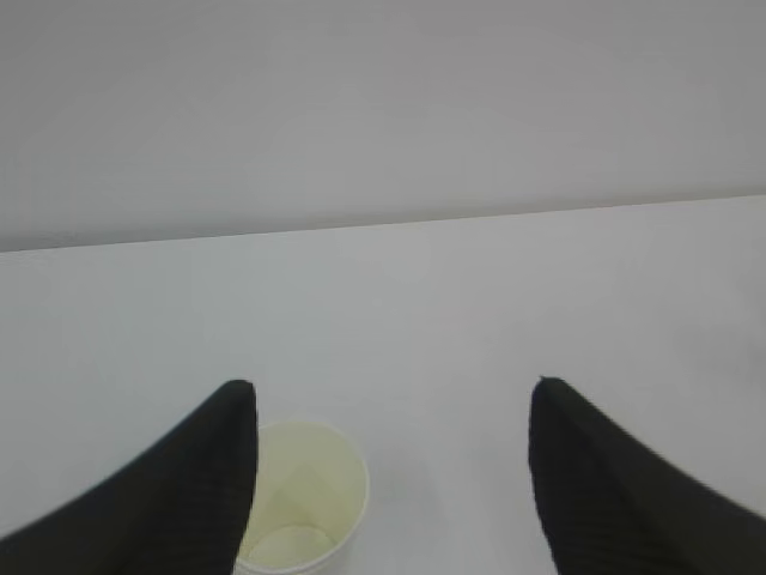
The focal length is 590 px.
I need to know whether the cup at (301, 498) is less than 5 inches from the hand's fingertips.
no
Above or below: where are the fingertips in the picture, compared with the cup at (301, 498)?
above
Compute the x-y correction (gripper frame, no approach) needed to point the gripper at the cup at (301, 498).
left: 1.8 inches, down: 6.1 inches
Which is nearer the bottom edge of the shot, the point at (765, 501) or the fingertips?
the point at (765, 501)
